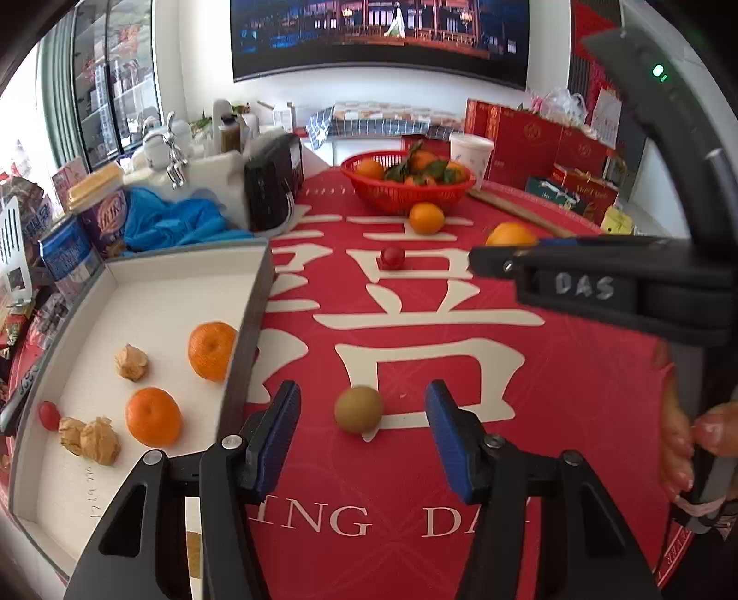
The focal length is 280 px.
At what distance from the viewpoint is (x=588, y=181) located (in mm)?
1002

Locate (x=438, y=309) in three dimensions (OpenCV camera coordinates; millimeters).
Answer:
(59, -4, 212)

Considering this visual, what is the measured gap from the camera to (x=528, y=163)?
1.11 meters

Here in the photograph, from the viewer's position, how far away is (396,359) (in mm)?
181

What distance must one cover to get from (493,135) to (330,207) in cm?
125.5

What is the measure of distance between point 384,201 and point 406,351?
0.599 ft

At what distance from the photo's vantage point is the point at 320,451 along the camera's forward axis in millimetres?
139

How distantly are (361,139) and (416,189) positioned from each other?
1.35 meters

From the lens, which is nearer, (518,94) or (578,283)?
(578,283)

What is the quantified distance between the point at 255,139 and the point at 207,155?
72mm

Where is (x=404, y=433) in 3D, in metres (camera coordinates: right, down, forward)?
(0.024, 0.065, 0.146)

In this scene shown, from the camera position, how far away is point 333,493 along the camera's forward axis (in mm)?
123

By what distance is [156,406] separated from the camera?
0.389ft

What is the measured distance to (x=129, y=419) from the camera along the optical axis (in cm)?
10.8

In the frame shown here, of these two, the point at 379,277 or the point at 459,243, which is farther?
the point at 459,243

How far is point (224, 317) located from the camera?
0.20 metres

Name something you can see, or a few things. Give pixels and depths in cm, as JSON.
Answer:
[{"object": "tray", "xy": [249, 323], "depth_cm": 16.9}, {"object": "small brownish fruit", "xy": [358, 409], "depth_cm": 13.7}]

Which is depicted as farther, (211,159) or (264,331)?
(211,159)
